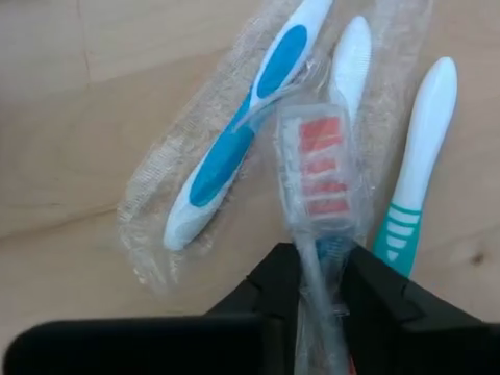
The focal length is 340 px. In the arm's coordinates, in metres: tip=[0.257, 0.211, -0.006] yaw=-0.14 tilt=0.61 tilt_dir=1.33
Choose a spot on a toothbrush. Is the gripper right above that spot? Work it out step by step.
Toothbrush: pixel (395, 246)
Where the gripper would land: (317, 250)
Error right in the image ≈ 0.022 m
Error up in the image ≈ 0.000 m
Image right, in the arm's axes = (cos(yaw), sin(yaw)) = (cos(-0.14), sin(-0.14)) = (0.990, -0.140)
Image up, in the arm's axes = (-sin(yaw), cos(yaw)) = (0.140, 0.990)
Move = error right * image right + error up * image up = 0.022 * (0.990, -0.140) + 0.000 * (0.140, 0.990) = (0.022, -0.003) m
Target = tip + move = (0.257, 0.211) + (0.022, -0.003) = (0.279, 0.208) m
Length of the move = sqrt(0.022^2 + (-0.003)^2) = 0.022 m
Lined up (within 0.02 m)? 0.022 >= 0.02, so no
